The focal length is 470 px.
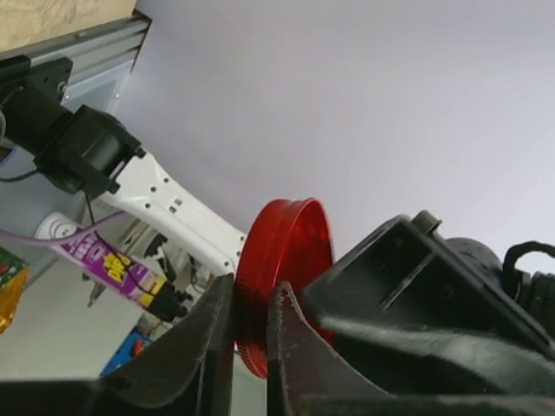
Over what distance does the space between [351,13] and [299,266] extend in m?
0.559

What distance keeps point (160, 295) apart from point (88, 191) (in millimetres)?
370

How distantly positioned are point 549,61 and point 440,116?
154 millimetres

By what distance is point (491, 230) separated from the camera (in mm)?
762

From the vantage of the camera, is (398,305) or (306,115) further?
(306,115)

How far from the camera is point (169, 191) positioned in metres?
0.511

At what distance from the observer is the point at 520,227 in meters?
0.748

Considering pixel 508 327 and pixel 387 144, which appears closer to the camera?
pixel 508 327

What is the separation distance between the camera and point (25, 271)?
710mm

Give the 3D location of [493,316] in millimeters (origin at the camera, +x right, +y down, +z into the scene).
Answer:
(92, 46, 200)

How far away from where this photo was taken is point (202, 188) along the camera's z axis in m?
0.851

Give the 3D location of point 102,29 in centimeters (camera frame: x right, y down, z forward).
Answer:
(-23.3, -23.7, 61.9)

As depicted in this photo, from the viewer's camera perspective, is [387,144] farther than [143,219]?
Yes

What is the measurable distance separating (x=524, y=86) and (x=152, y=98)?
567 millimetres

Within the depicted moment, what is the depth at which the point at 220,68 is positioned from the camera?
2.398ft

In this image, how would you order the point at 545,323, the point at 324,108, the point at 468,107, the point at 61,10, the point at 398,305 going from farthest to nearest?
the point at 324,108 > the point at 468,107 > the point at 61,10 > the point at 545,323 > the point at 398,305

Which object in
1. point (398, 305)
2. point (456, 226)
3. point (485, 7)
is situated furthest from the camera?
point (456, 226)

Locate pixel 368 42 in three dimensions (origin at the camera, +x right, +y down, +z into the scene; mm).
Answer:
(128, -234, 660)

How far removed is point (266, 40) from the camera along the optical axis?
0.692 m

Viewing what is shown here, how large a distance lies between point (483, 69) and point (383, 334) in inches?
22.79

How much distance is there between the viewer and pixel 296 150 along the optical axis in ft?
2.533

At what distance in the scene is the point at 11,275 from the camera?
0.675 metres
